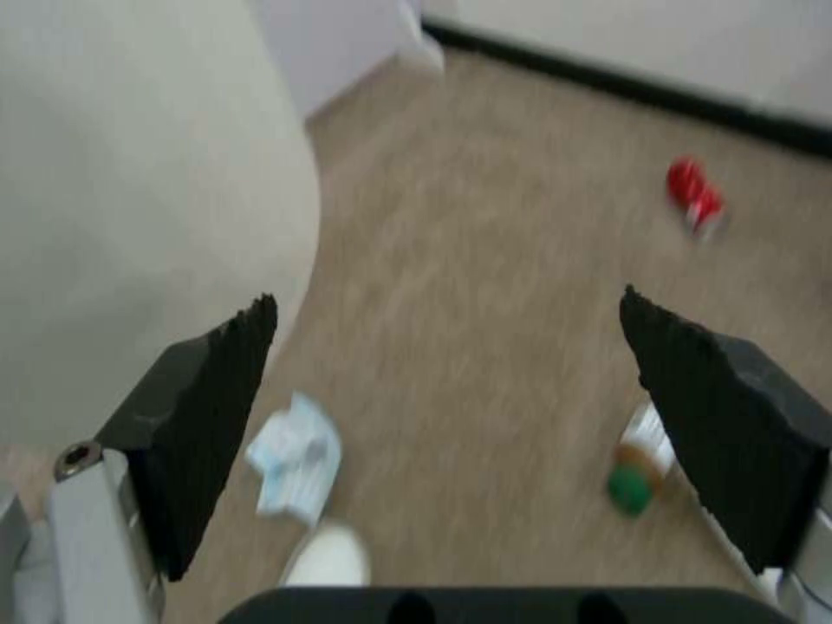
the small green-capped bottle camera distance - 44.9 cm
est. length of the red can - 12.0 cm
viewer distance to the red can - 72.0 cm
camera depth of the blue-white tissue - 50.8 cm
